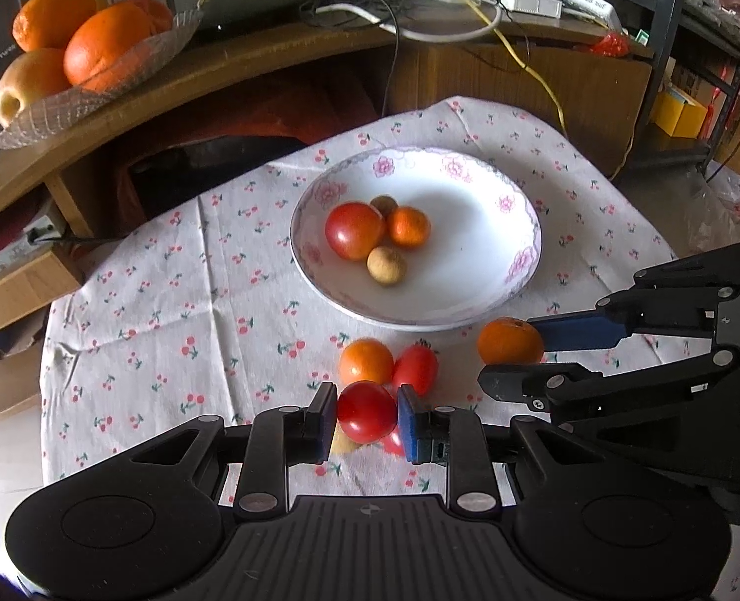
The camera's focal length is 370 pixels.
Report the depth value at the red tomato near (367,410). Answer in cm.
roughly 14.7 centimeters

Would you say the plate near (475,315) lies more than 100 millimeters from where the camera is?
yes

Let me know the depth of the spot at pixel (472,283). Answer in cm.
roughly 25.6 centimeters

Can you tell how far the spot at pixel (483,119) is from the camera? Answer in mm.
roughly 358 millimeters

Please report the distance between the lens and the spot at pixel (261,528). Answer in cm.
roughly 5.0 centimeters

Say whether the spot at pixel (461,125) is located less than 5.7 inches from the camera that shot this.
no

